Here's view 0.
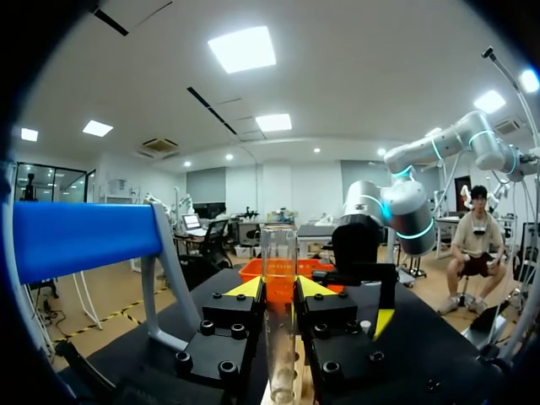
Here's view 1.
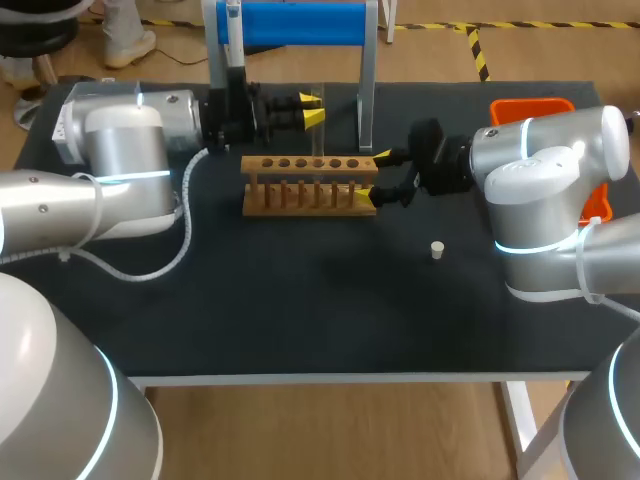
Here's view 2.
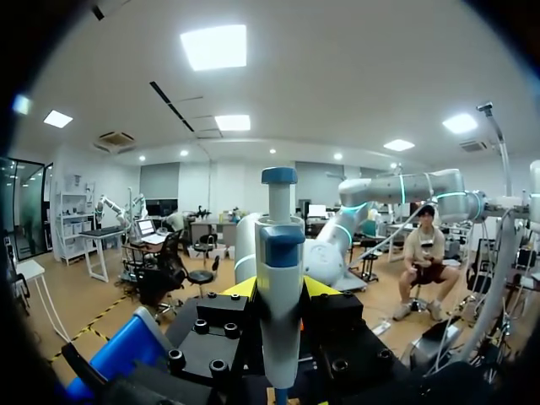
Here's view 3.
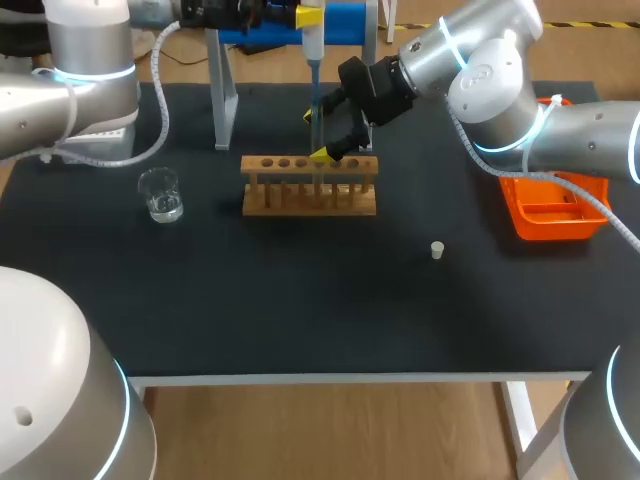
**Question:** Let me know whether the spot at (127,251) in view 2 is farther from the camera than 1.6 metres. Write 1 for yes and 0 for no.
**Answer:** 1

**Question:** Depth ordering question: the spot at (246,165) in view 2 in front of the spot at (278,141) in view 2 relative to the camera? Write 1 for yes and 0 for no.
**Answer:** 0

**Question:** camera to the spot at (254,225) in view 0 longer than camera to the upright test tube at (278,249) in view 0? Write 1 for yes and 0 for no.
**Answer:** 1

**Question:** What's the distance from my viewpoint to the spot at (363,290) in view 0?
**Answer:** Looks like 0.5 metres.

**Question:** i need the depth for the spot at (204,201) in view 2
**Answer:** Looks like 4.8 metres.

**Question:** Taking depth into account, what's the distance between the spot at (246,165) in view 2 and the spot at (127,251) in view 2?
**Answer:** My estimate is 3.8 metres.

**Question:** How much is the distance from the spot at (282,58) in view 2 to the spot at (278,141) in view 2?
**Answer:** Roughly 2.4 metres.

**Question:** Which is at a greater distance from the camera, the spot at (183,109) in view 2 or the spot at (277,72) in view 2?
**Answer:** the spot at (183,109) in view 2

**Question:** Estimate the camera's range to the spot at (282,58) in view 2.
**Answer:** Somewhere near 1.3 metres.

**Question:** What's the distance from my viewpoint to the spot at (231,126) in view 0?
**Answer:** About 3.1 metres from the camera.

